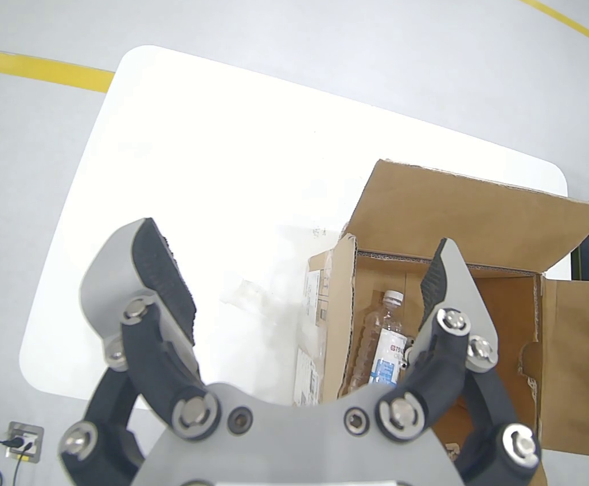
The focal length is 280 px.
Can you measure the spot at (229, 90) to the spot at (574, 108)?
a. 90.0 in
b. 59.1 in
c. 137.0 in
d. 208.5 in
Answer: a
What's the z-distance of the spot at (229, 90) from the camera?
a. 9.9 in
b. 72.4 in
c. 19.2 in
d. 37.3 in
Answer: c
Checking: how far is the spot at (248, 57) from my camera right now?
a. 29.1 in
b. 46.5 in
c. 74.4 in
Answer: b
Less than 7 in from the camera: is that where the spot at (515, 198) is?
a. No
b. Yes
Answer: a
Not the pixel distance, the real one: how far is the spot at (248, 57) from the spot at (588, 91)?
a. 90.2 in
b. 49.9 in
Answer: a
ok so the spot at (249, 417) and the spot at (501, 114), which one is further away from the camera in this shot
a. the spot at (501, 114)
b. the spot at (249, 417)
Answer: a
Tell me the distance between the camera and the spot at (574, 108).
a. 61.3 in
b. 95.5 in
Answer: a
